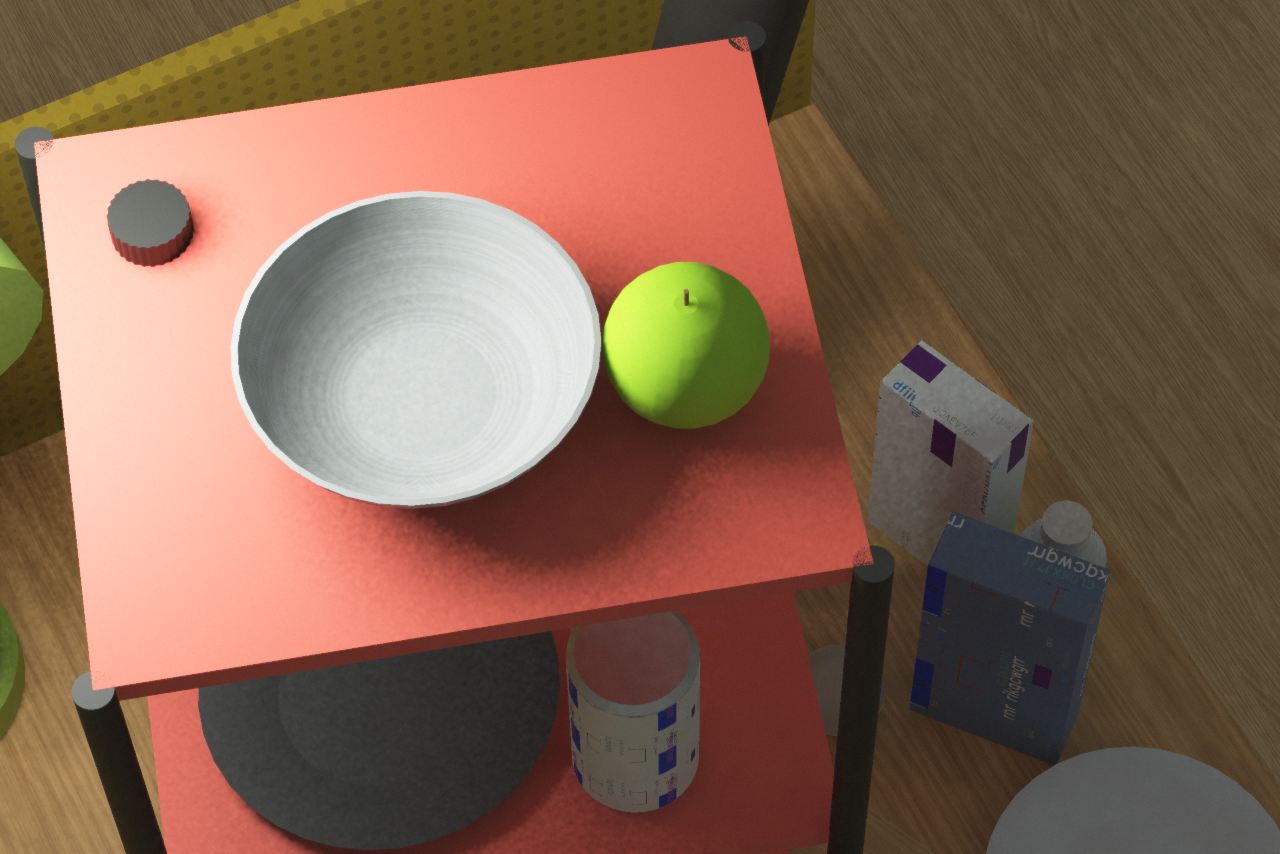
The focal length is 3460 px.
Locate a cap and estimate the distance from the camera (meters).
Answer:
[150, 222], 1.617 meters

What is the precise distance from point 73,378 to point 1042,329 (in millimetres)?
1576

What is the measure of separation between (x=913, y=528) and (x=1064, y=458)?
2.681 feet

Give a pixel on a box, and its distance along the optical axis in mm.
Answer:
(1006, 637), 2024 mm

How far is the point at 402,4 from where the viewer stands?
212.1cm

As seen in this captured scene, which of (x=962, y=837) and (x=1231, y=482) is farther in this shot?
(x=1231, y=482)

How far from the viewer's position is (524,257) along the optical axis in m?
1.586

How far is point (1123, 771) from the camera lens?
2114 mm

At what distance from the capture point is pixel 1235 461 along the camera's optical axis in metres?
2.973

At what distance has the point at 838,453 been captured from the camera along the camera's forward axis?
5.146 ft

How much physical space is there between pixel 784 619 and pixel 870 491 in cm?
35.4

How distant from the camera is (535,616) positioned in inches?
60.15

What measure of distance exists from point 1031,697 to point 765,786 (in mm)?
323

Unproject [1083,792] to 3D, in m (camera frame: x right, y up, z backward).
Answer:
(0.270, -0.223, -2.110)

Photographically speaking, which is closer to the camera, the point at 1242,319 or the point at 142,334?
the point at 142,334

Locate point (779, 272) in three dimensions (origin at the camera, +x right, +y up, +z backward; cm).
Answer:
(6.5, 7.2, -161.9)

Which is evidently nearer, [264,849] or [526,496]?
[526,496]

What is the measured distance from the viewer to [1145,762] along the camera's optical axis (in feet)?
6.938

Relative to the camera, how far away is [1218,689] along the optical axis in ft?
9.391
